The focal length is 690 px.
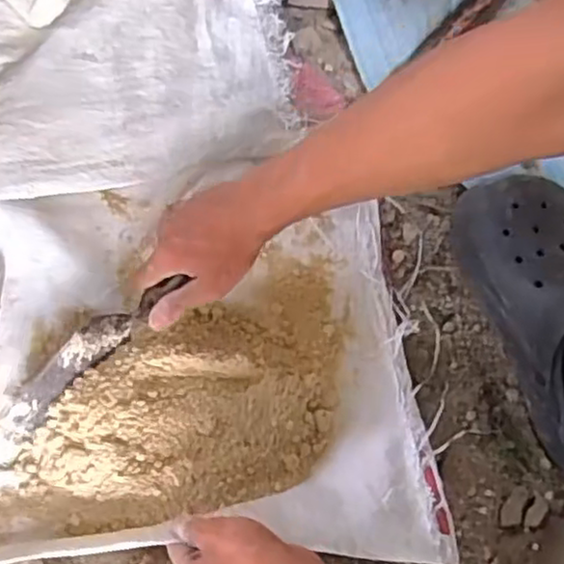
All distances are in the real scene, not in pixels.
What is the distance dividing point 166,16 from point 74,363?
363 millimetres

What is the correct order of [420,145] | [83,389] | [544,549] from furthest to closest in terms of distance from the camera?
[544,549] → [83,389] → [420,145]

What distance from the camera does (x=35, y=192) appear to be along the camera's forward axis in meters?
0.612

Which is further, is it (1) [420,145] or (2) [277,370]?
(2) [277,370]

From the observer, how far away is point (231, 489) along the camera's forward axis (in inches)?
21.84

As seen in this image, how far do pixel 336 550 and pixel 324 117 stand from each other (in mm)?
395

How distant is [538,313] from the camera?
22.84 inches

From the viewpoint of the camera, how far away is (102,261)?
0.622 meters

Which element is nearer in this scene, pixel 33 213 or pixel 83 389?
pixel 83 389

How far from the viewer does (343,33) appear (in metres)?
0.722

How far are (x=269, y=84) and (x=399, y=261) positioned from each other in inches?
8.14

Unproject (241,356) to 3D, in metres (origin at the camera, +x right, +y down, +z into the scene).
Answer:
(-0.035, 0.064, 0.588)

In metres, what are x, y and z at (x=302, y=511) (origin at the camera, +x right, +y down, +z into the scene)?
(0.016, 0.183, 0.550)

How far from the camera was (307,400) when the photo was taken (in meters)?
0.606

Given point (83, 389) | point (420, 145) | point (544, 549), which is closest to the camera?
point (420, 145)

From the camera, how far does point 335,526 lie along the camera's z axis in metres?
0.534

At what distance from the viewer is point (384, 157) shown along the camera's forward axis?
0.432 metres

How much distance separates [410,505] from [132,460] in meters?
0.223

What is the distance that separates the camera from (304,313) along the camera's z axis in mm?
641

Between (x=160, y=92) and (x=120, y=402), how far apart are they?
0.978ft

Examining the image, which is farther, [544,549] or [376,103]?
[544,549]

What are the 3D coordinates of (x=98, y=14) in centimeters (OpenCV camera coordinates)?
(-18.0, -26.1, 67.9)

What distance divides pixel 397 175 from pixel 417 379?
25.0cm
